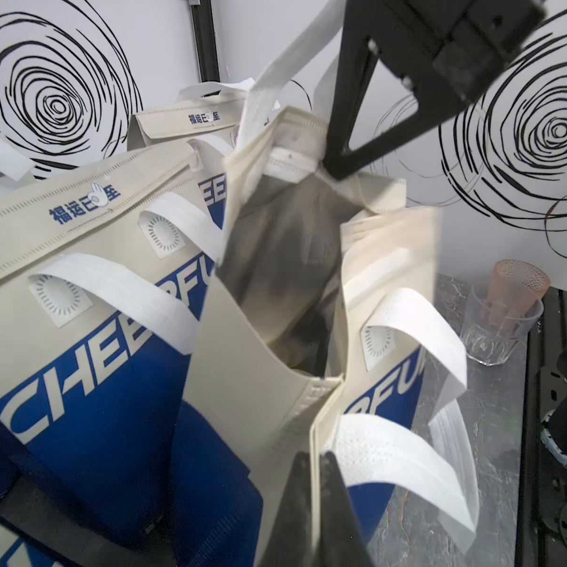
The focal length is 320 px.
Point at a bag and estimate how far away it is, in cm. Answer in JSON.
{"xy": [49, 288], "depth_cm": 17.9}
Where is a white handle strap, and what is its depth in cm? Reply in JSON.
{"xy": [323, 26], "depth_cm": 15.1}
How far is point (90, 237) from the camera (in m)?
0.219
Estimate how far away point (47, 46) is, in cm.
47.7
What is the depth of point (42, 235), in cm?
19.4
